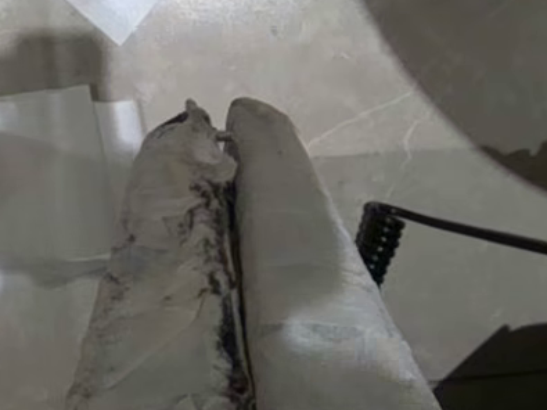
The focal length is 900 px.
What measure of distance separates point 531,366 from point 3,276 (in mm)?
355

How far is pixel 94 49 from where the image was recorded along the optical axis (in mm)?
542

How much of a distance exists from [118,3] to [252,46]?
8.6cm

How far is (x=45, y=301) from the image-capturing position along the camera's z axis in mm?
580

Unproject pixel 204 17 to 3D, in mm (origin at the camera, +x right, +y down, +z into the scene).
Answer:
(-43, -114, 546)

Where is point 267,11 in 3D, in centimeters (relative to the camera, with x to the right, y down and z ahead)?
(-0.5, -11.7, 55.0)

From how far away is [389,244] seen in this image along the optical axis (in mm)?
580

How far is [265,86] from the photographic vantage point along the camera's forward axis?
561mm

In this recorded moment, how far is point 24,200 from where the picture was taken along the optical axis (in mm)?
560

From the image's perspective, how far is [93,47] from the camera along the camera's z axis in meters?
0.54

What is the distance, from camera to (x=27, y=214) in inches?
22.16

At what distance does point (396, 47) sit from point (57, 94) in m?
0.21

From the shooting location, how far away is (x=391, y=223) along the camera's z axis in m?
0.58

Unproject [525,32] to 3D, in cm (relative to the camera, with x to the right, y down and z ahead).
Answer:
(15.0, -10.5, 57.4)

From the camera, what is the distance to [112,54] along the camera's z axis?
1.785 feet

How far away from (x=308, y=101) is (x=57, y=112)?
0.511 ft
